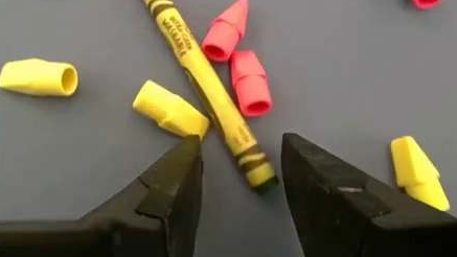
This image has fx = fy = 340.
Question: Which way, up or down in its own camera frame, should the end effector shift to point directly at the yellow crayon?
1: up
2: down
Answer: 1

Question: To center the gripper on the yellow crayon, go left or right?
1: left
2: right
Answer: 1

